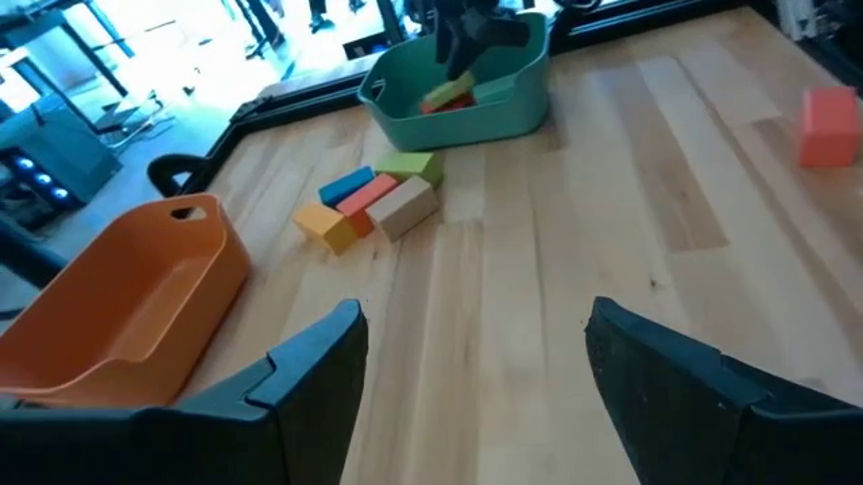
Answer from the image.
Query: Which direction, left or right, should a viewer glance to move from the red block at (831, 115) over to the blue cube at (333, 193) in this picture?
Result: left
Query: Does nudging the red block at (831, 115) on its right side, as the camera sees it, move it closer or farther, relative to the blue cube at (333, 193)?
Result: closer
